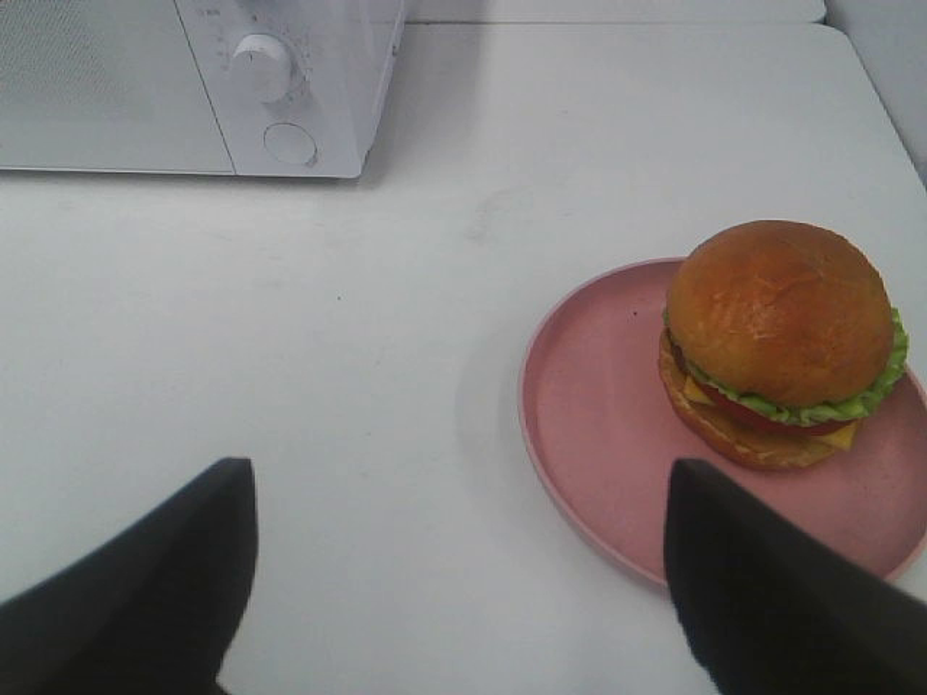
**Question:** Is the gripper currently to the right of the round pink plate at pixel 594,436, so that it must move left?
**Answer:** No

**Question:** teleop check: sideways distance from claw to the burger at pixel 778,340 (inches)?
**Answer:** 5.6 inches right

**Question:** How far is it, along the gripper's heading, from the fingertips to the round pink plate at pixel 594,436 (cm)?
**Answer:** Around 24.0 centimeters

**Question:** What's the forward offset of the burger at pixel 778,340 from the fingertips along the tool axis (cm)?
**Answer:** Around 19.2 centimeters

